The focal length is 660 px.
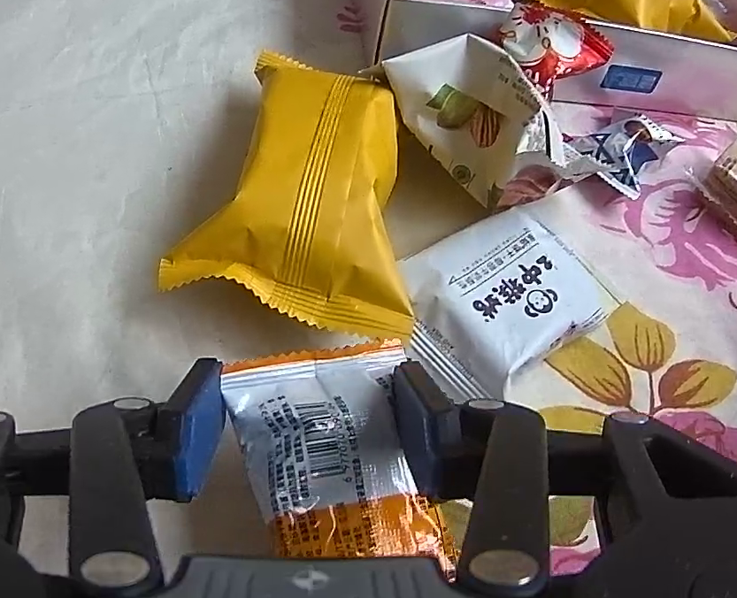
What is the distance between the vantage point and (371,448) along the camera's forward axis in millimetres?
140

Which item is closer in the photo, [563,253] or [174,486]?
[174,486]

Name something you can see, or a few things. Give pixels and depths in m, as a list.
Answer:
- white packet [509,304]: 0.201 m
- nut packet [478,118]: 0.221 m
- orange-and-white snack packet [327,472]: 0.137 m
- yellow pack [314,198]: 0.180 m

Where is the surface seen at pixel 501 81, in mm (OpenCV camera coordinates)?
(46, -72, 211)

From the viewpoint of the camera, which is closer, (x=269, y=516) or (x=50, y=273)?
(x=269, y=516)

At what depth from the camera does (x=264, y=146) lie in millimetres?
189

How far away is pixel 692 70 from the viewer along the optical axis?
27.7 centimetres

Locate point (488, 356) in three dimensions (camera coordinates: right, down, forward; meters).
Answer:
(0.035, 0.017, 0.190)

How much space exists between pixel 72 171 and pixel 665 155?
0.817 ft

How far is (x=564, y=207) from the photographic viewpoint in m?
0.25

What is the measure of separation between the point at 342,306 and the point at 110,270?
3.00 inches

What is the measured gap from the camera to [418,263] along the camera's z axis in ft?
0.67

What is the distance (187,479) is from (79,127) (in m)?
0.18

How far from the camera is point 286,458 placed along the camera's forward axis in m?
0.14

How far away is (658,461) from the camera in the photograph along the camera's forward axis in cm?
9.0

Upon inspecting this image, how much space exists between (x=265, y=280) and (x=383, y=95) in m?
0.08

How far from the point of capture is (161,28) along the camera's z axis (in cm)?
27.1

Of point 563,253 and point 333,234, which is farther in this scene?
point 563,253
